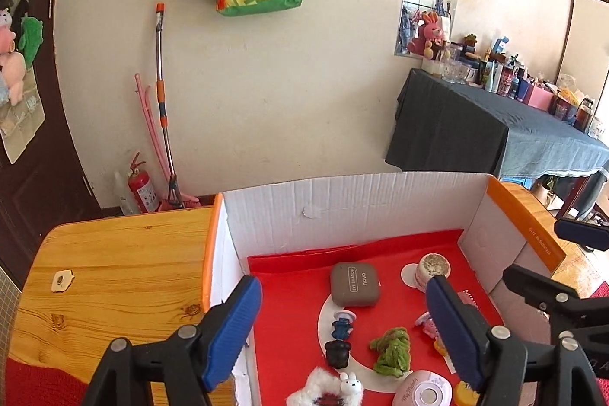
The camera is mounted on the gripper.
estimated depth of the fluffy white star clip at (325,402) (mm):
164
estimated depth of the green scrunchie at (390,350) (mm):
190
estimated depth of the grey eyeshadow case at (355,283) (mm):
251
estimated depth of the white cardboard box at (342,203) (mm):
246
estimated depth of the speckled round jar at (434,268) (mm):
255
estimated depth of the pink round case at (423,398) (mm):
160
